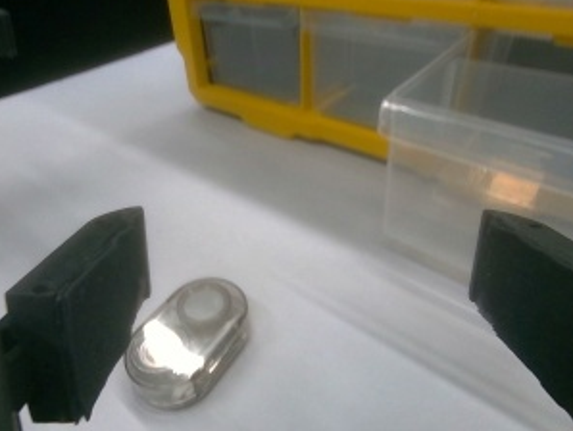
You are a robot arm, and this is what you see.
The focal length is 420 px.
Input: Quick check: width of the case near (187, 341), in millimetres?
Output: Maybe 42 millimetres.
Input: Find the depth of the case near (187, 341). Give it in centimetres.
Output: About 18.3 centimetres.
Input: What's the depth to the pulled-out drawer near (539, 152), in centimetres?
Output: It's about 13.7 centimetres away.
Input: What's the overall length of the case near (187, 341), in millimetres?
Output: around 62 millimetres
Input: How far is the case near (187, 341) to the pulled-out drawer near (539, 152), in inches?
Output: Around 6.1 inches.
